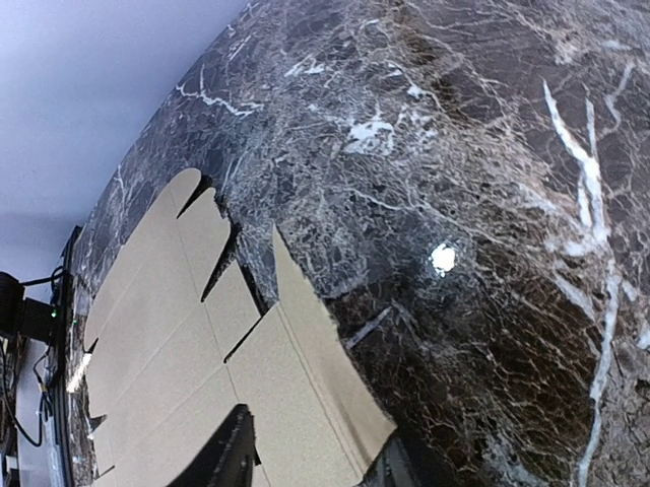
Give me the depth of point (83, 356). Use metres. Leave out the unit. 0.334
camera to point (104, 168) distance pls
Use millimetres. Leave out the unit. 521
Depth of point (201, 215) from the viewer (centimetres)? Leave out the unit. 25.3
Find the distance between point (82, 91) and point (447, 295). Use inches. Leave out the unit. 22.8
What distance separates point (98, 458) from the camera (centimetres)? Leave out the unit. 24.3
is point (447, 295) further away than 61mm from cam Yep
